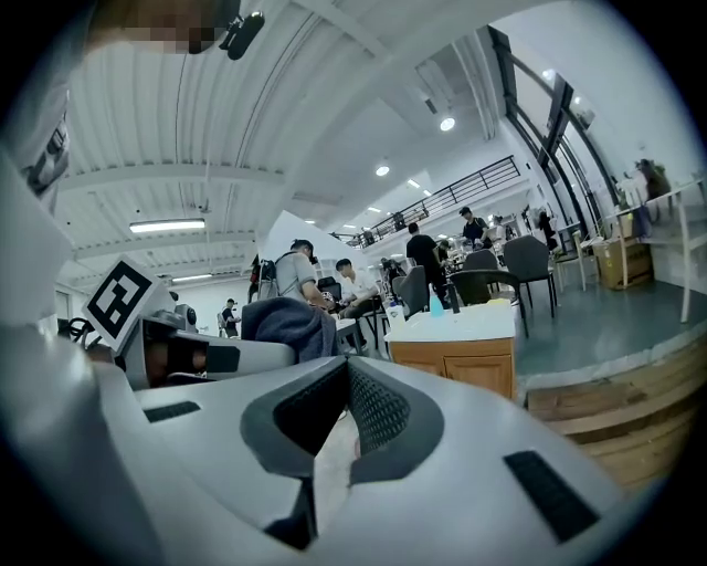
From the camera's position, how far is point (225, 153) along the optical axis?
1.372 metres

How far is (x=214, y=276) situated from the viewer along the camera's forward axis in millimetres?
4259

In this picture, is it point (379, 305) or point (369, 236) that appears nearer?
point (379, 305)

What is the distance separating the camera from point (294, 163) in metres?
1.829

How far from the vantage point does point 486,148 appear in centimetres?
368.5

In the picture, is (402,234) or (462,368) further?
(402,234)

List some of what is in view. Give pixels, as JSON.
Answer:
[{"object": "cloth", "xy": [291, 323]}]

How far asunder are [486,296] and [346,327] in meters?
1.174

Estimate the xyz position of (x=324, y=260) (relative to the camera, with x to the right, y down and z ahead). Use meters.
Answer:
(-0.764, -0.476, 4.711)

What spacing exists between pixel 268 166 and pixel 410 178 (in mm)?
5563

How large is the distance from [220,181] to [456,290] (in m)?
2.714

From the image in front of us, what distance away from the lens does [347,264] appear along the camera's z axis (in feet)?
7.321

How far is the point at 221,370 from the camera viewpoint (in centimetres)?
9.2

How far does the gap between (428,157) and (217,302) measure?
830.9cm

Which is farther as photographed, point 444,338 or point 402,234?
point 402,234

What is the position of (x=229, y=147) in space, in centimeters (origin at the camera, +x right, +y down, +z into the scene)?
(-135.5, -144.2, 132.7)

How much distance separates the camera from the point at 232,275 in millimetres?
4701

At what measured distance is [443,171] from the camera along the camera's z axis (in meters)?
4.996
